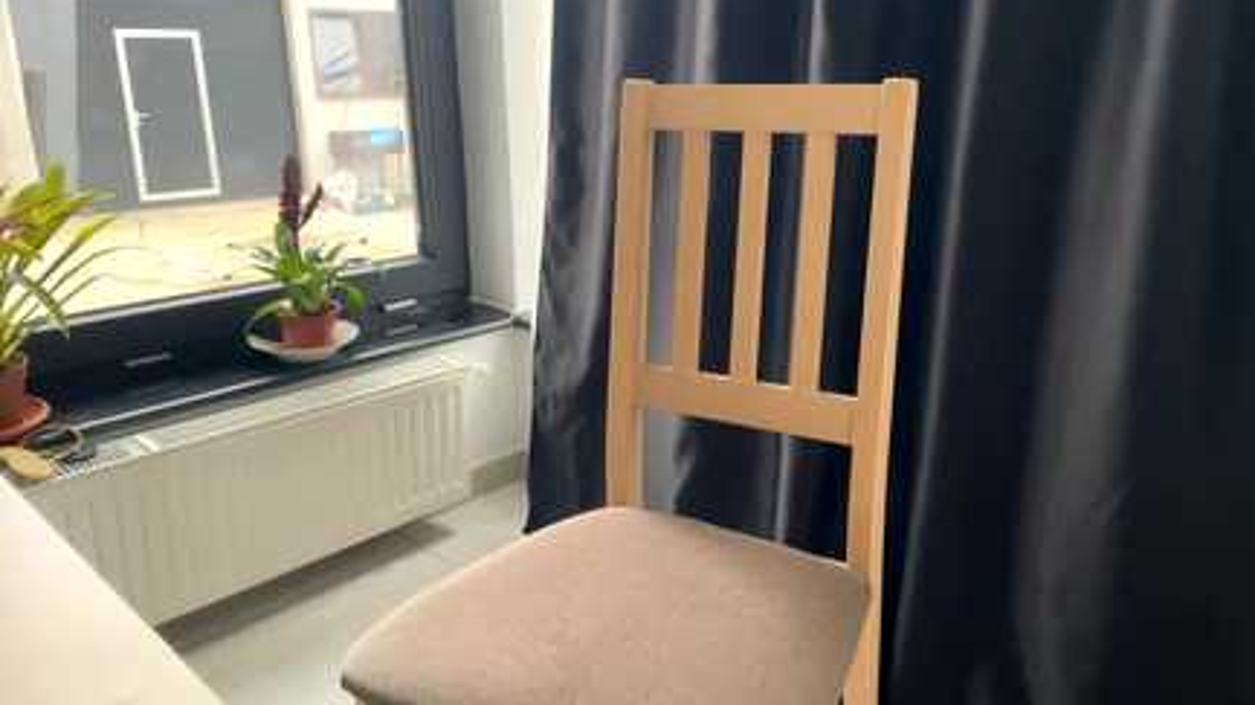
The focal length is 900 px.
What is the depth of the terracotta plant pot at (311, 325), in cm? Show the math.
Edge pixels: (278, 320), (336, 320)
Actual size ≈ 11.1 cm
Size in the image = 336 − 278 = 58 px
Distance from the camera = focal length × actual size ÷ size in the image = 900 × 11.1 ÷ 58 = 172.2 cm
